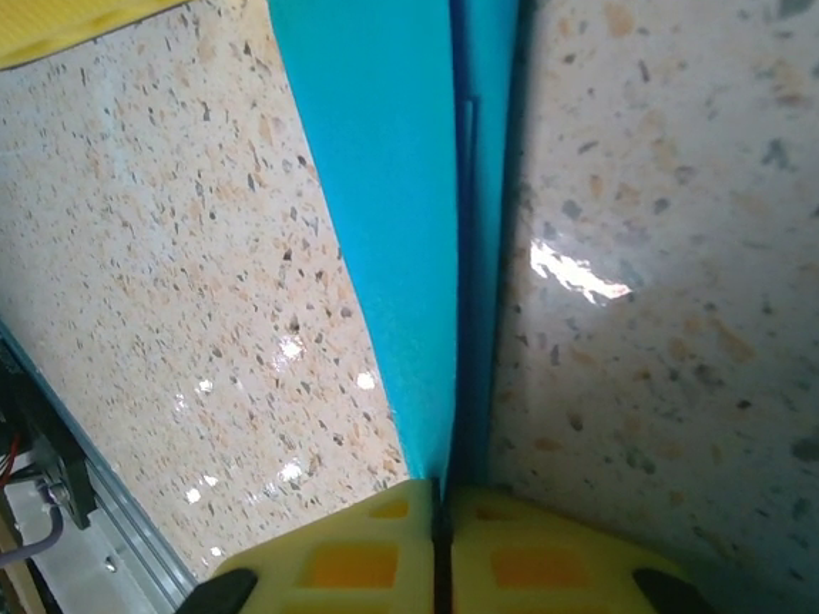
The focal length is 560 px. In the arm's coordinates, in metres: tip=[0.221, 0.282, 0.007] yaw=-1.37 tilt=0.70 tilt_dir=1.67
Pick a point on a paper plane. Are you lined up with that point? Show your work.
Paper plane: pixel (392, 212)
Where the gripper would land if lowered vertically: (451, 503)
Offset right in the picture ≈ -0.006 m
Offset up in the picture ≈ 0.050 m
Picture right, in the arm's axes = (cos(yaw), sin(yaw)) = (cos(-1.37), sin(-1.37)) = (0.199, -0.980)
Picture up, in the arm's axes = (-sin(yaw), cos(yaw)) = (0.980, 0.199)
Move = offset right × picture right + offset up × picture up = -0.006 × (0.199, -0.980) + 0.050 × (0.980, 0.199) = (0.048, 0.016) m
Target = tip + move = (0.221, 0.282) + (0.048, 0.016) = (0.269, 0.298) m
Distance to move = √(0.048² + 0.016²) = 0.051 m
Lined up (within 0.02 m)? 0.051 ≥ 0.02, so no
